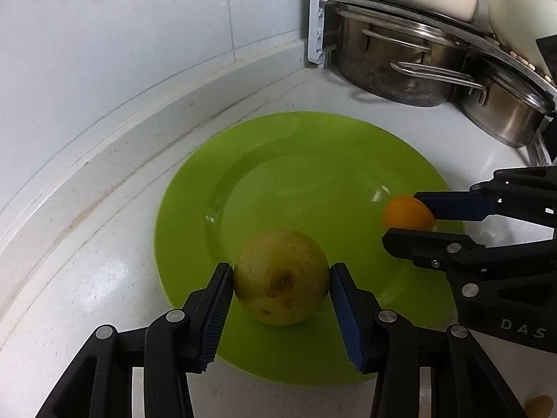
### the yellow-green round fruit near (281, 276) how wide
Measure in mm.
43 mm

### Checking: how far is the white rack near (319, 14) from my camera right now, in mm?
261 mm

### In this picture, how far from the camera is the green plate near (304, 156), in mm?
212 mm

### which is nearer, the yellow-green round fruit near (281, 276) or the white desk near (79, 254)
the yellow-green round fruit

